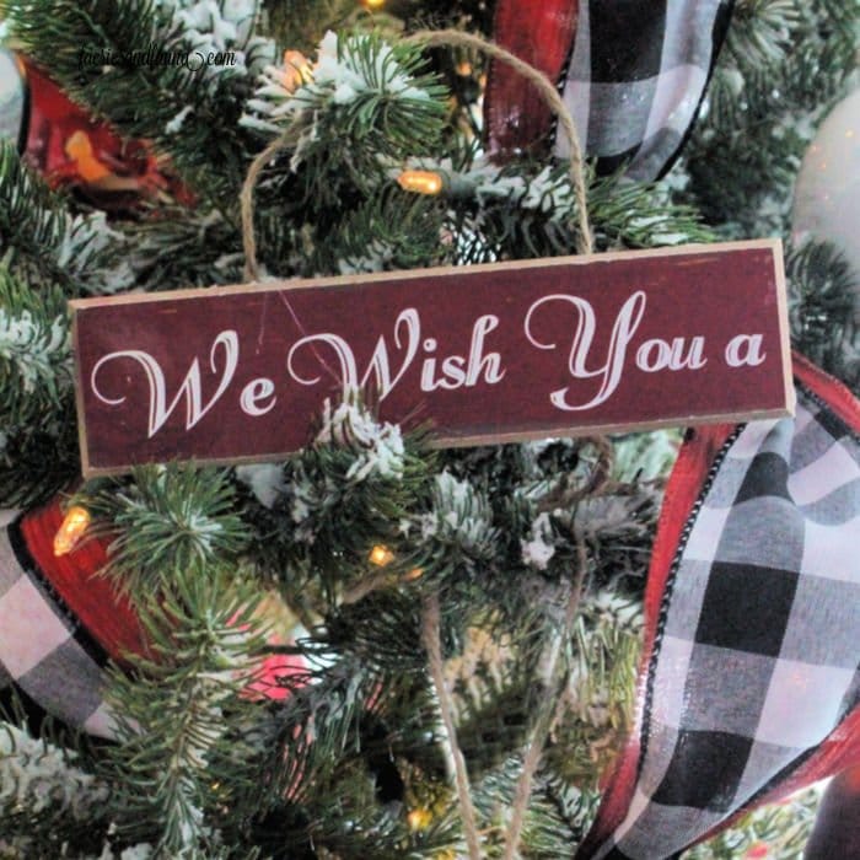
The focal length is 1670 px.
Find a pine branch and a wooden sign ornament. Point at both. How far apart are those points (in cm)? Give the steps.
Pine branch: at (186, 714), depth ≈ 34.1 cm
Wooden sign ornament: at (430, 350), depth ≈ 36.4 cm
Gap in the image plane ≈ 9.0 cm
Depth gap = 36.4 - 34.1 = 2.3 cm
Straight-line distance = sqrt(gap in the image plane^2 + depth gap^2) = sqrt(9.0^2 + 2.3^2) = 9.3 cm
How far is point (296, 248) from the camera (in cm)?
41.5
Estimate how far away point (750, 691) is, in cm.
36.8
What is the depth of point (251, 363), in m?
0.363
